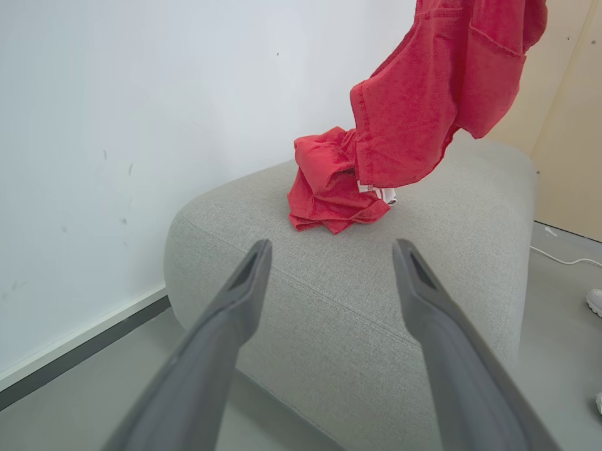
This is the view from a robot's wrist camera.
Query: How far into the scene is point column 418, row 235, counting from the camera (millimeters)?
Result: Around 439 mm.
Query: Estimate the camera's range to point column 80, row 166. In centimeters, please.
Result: Maybe 50.0 cm.
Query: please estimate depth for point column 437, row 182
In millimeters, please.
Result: Roughly 600 mm from the viewpoint.
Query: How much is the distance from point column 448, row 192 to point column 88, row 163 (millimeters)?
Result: Looks like 629 mm.
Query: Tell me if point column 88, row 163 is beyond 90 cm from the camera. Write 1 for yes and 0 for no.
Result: 0
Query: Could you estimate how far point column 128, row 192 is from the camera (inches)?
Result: Estimated at 22.5 in.
